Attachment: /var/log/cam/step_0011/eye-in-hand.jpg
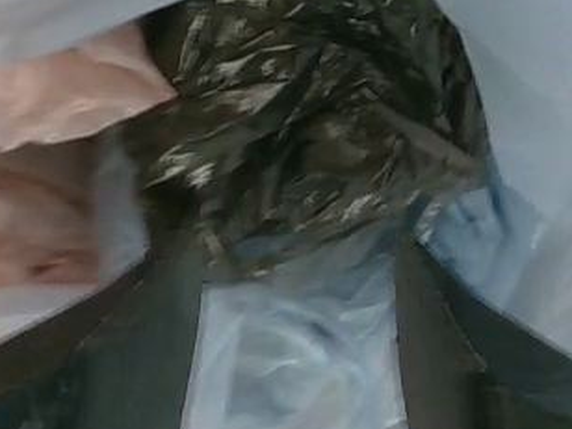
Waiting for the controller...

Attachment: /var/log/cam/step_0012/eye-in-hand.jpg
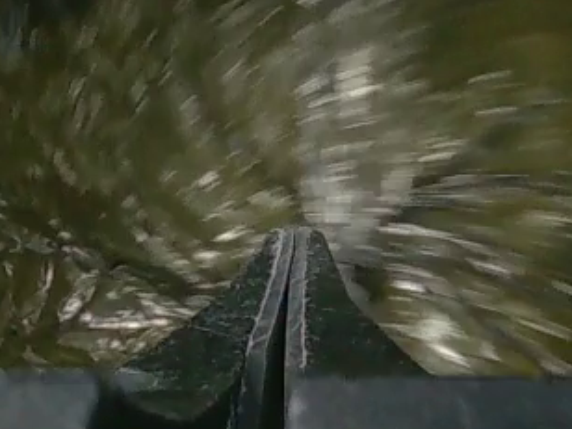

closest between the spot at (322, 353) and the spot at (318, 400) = the spot at (318, 400)
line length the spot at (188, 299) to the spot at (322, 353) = 0.124 meters
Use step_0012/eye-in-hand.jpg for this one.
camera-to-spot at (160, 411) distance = 0.042 meters
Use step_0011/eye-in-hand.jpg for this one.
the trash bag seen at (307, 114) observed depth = 0.167 meters
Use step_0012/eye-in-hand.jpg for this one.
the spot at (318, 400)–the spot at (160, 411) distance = 0.012 meters
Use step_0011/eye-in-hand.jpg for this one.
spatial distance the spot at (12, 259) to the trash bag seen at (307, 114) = 0.077 meters
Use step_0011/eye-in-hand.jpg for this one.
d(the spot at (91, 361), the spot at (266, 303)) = 0.105 meters
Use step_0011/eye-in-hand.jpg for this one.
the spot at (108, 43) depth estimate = 0.153 meters
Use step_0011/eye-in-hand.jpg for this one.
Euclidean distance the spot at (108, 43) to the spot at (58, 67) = 0.015 meters
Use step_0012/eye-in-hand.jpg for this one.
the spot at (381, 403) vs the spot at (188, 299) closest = the spot at (381, 403)
